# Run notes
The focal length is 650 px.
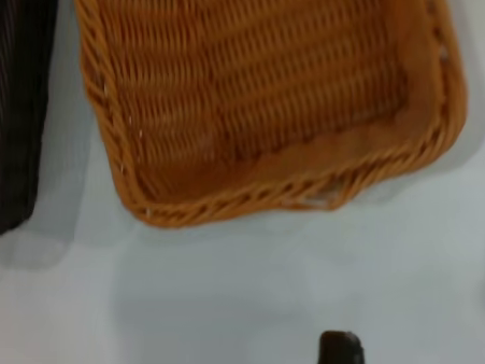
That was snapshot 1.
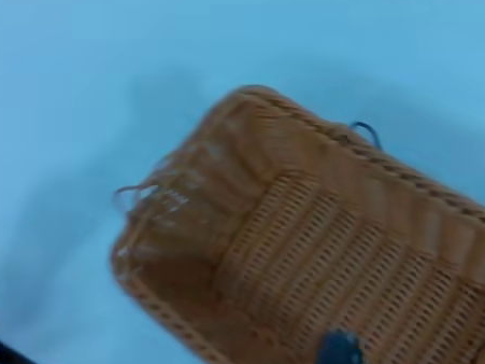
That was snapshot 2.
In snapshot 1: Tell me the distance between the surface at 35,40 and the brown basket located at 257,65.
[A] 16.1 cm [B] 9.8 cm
A

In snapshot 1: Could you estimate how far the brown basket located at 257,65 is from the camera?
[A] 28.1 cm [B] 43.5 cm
B

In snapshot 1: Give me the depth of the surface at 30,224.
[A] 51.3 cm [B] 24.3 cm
A

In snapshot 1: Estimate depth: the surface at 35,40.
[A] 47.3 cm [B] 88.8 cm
A

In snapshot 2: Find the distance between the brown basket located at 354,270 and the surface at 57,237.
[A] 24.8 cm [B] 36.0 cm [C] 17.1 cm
B

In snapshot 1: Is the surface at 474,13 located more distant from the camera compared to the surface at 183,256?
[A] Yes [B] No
B

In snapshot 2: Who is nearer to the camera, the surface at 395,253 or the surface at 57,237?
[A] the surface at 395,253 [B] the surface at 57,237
A

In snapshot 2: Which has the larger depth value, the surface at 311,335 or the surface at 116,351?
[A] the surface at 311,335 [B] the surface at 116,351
B

